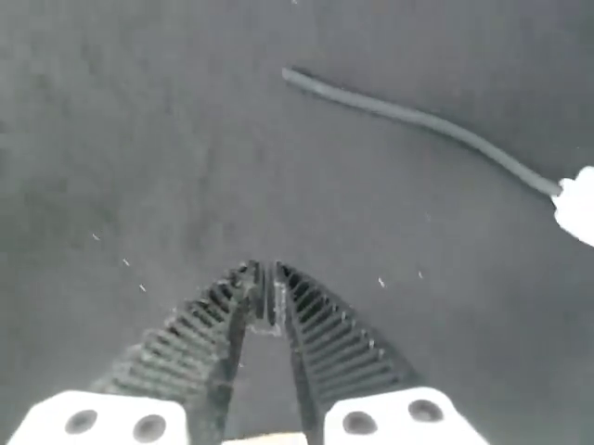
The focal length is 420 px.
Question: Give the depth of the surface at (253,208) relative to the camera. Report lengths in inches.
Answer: Depth: 8 in.

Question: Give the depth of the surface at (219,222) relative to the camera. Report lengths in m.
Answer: 0.20 m, roughly.

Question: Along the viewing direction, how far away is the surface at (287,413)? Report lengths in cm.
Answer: Roughly 24 cm.

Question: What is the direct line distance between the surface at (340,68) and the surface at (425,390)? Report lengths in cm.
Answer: About 13 cm apart.

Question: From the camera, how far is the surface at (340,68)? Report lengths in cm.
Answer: 18 cm.

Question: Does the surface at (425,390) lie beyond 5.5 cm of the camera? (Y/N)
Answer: Y

